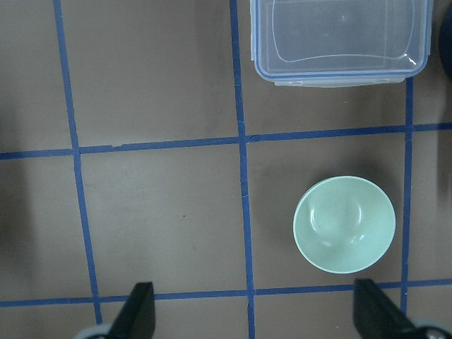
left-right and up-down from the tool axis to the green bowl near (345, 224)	16 centimetres right and 6 centimetres down
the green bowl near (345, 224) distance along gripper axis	32 centimetres
